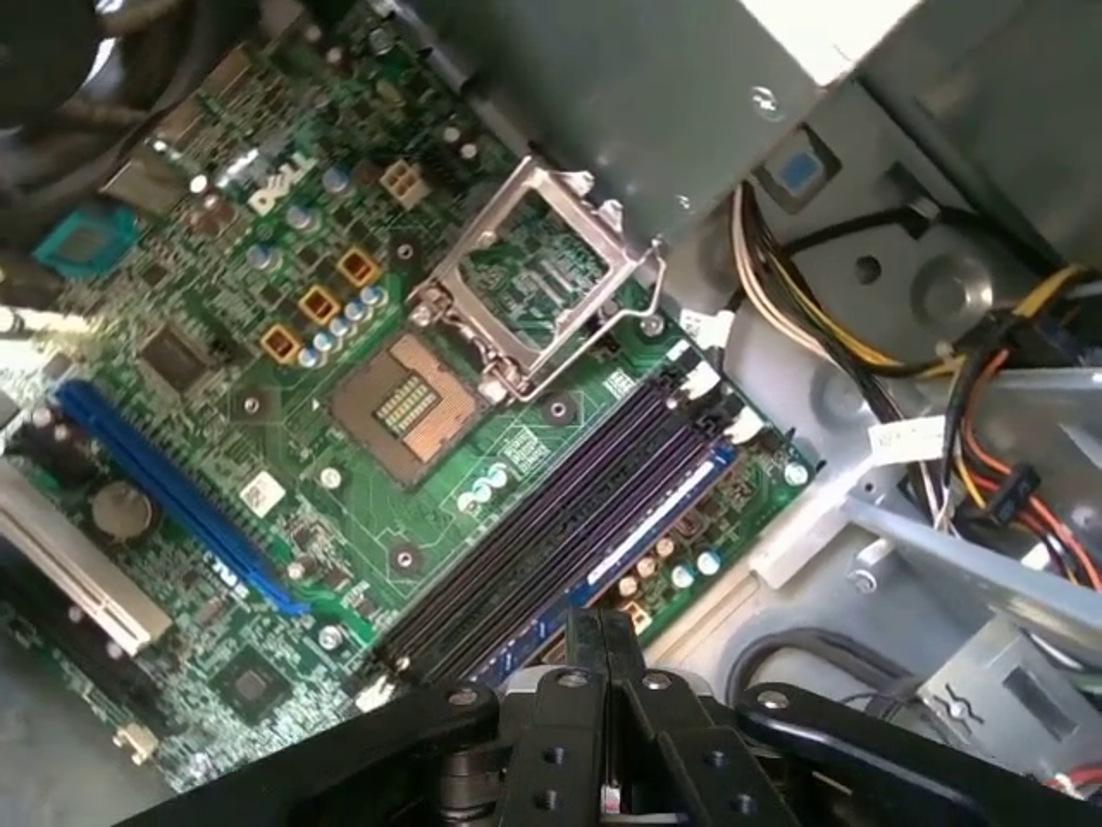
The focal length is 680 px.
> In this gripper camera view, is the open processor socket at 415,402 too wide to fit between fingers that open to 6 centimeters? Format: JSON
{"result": false}
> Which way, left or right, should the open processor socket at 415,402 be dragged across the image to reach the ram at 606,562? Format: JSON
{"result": "right"}
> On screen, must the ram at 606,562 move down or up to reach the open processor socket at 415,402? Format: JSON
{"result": "up"}
